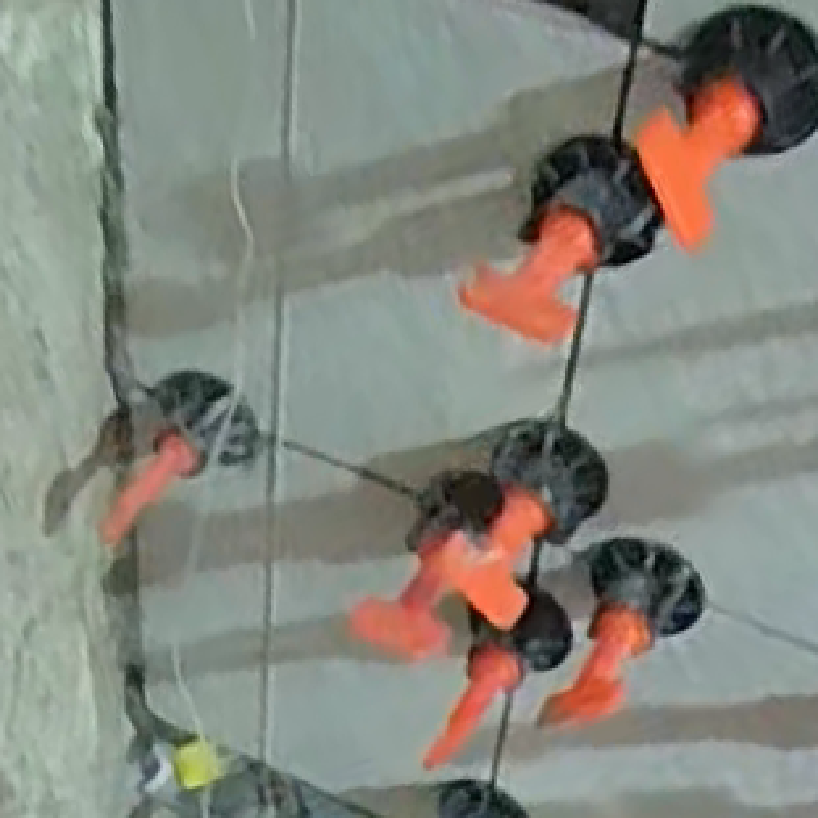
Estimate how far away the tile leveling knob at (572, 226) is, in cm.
37.5
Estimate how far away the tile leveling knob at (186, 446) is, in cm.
49.1
